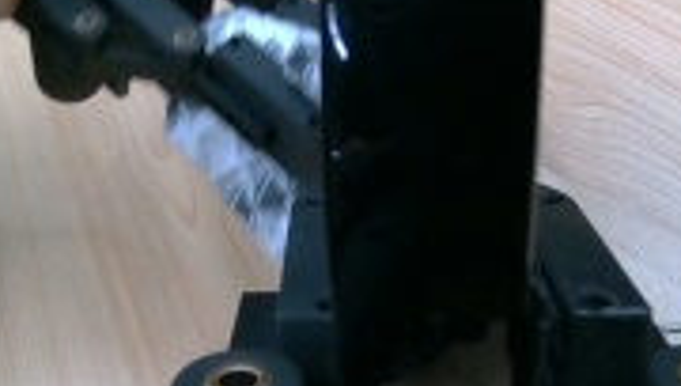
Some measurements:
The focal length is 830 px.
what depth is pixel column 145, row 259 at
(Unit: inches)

12.9

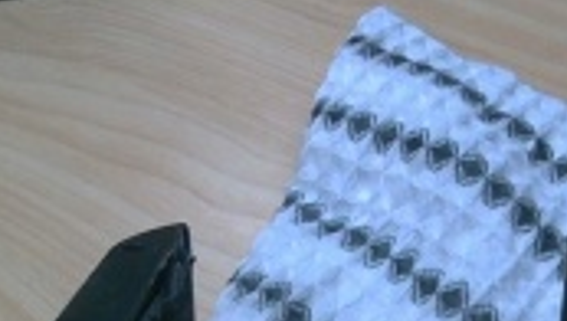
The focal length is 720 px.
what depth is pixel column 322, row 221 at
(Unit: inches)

9.1

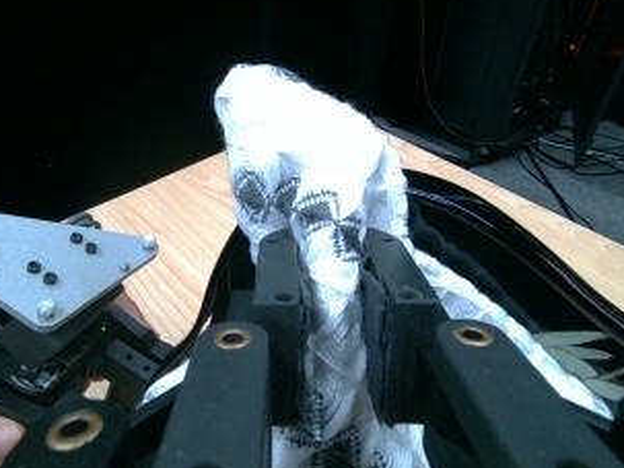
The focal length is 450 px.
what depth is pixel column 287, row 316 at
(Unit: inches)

2.9

